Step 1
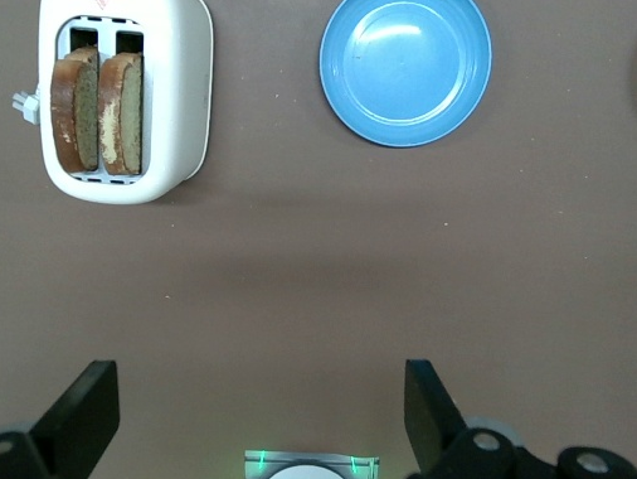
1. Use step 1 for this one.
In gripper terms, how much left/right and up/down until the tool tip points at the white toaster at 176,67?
Left 0.097 m, up 0.145 m
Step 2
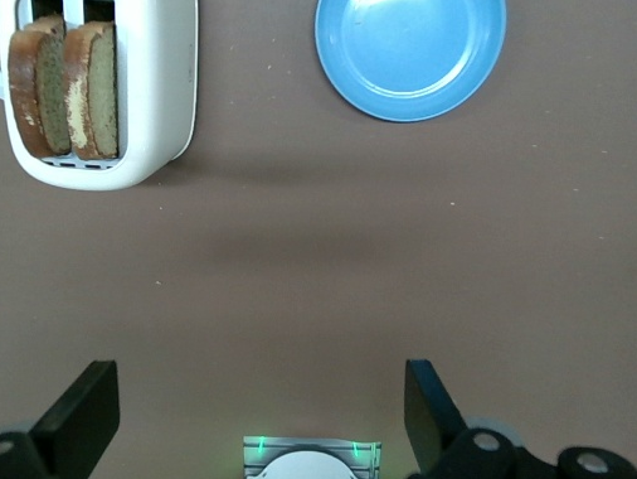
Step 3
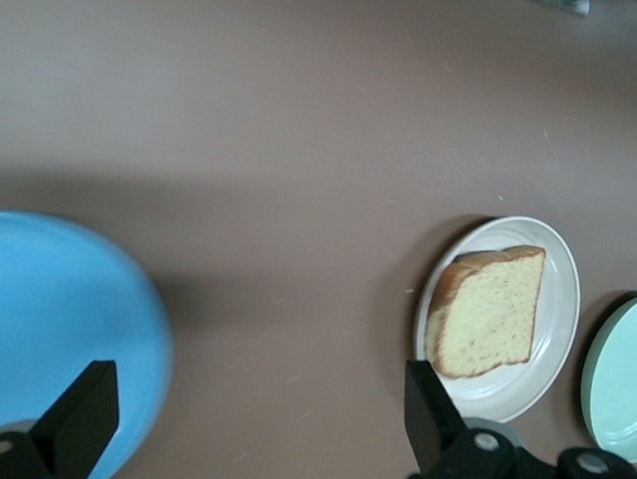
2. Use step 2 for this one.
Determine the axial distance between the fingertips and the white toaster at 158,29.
Around 0.246 m
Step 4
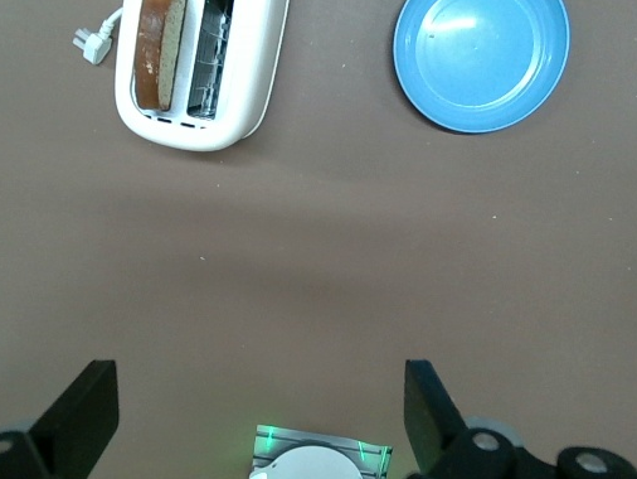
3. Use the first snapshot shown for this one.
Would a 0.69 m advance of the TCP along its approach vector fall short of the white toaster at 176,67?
No
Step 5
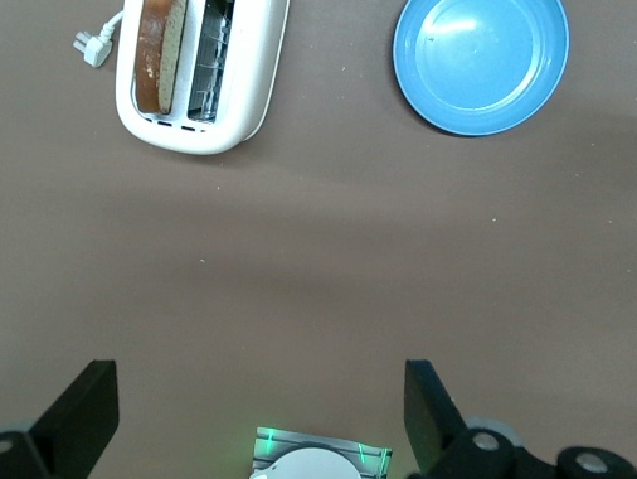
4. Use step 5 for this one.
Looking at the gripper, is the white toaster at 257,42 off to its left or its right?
Left
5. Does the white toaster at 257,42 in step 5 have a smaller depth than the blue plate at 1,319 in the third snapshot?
No
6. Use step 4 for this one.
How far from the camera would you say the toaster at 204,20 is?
Around 0.433 m
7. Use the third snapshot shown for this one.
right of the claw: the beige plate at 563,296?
Yes
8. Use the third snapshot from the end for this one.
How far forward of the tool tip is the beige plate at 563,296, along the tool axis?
Around 0.325 m
